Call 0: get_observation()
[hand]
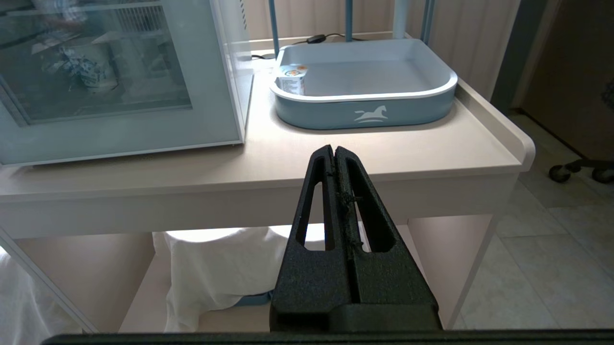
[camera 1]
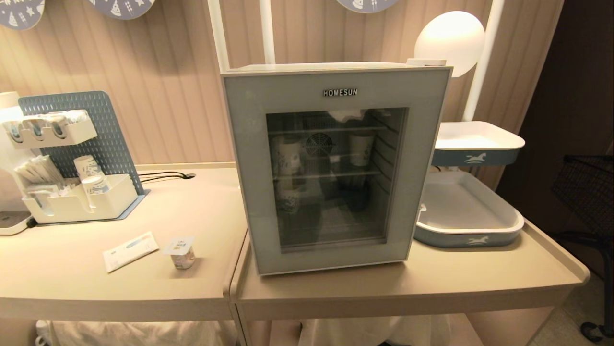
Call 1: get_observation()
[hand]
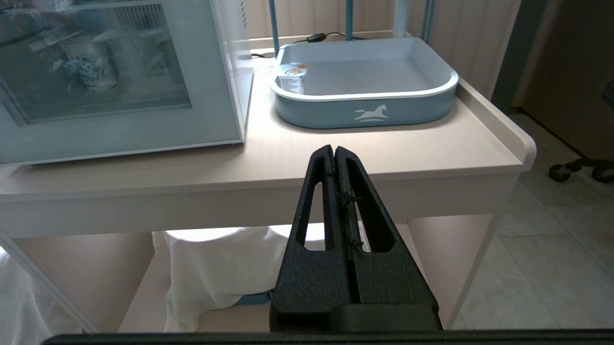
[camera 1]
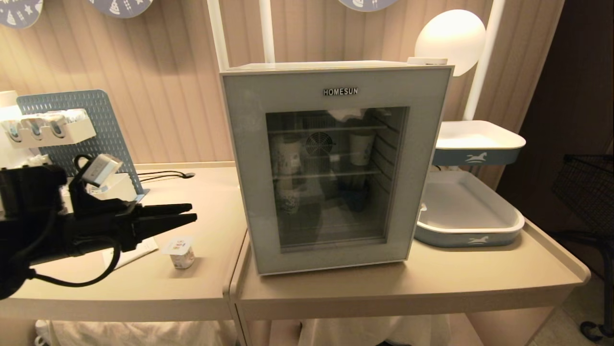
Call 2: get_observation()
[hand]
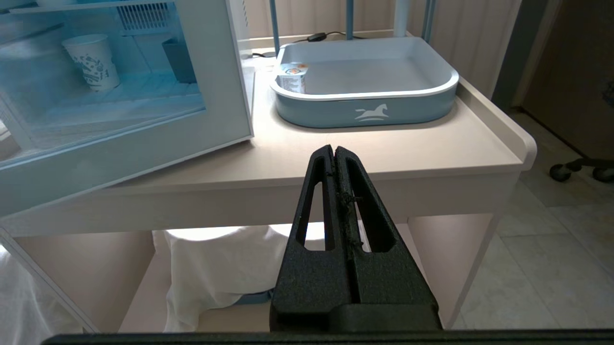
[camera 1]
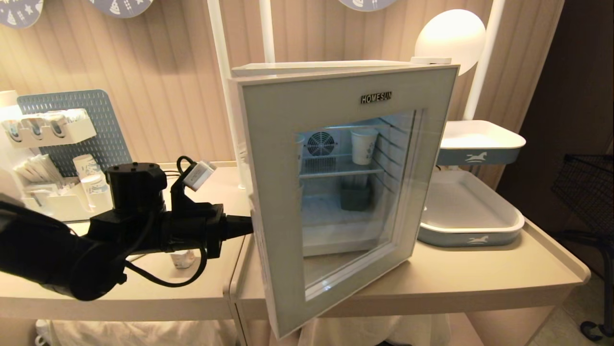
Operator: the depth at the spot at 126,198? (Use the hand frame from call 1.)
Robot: About 17.9 inches.
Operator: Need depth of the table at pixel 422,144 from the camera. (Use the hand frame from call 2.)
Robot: About 18.9 inches.
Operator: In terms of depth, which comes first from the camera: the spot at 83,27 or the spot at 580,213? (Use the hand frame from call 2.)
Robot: The spot at 83,27.
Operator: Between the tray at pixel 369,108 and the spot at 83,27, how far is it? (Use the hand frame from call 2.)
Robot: About 22.3 inches.
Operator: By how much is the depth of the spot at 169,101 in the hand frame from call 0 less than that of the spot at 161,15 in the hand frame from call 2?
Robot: 6.1 inches.
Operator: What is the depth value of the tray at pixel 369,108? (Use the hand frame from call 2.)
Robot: About 20.3 inches.
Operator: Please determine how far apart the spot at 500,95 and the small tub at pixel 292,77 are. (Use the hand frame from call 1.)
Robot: About 86.3 inches.
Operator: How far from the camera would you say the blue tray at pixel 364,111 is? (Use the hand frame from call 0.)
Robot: About 20.5 inches.
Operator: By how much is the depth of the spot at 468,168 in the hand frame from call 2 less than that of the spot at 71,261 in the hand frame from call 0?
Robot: 8.3 inches.
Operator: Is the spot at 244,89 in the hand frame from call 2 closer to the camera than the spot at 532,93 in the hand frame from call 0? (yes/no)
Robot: Yes.
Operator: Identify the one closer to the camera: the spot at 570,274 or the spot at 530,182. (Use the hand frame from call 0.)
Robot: The spot at 570,274.
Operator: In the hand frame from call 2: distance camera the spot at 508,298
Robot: About 46.9 inches.
